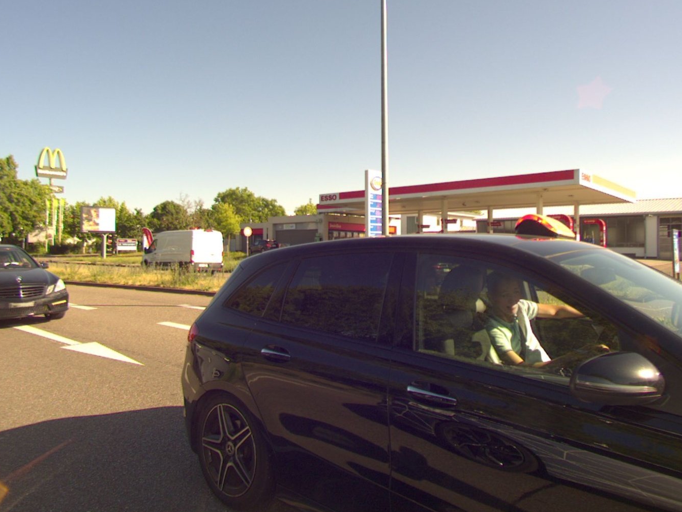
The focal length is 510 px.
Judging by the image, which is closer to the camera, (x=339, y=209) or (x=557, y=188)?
(x=557, y=188)

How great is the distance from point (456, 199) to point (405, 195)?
433 centimetres

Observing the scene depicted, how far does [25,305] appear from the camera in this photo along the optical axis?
9.28 m

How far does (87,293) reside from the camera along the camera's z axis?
15.7 meters

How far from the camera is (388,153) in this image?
11.3m

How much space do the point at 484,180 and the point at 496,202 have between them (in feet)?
30.4

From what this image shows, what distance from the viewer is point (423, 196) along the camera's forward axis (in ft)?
131

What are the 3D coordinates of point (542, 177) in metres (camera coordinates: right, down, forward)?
(13.49, -5.05, 33.51)

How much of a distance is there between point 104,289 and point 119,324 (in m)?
8.43

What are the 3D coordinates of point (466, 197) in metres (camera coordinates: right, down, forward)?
(10.16, -4.59, 40.83)

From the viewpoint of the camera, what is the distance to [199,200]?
49137 millimetres

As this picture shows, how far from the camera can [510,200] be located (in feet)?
141

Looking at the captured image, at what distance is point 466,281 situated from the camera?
3096 mm

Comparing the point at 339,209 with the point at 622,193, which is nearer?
the point at 622,193

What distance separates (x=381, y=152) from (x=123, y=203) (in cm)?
6906

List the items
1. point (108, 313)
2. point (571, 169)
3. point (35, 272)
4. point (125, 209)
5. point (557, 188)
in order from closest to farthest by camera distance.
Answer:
point (35, 272), point (108, 313), point (571, 169), point (557, 188), point (125, 209)

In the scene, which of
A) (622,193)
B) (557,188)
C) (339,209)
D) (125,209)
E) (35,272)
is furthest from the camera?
(125,209)

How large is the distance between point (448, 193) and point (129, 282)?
26529 millimetres

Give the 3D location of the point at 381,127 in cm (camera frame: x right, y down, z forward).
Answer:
(92, -279, 1124)

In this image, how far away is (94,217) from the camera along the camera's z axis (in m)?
55.6

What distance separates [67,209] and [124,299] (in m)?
74.3

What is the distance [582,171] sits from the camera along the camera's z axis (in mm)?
32343

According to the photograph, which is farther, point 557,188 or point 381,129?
point 557,188
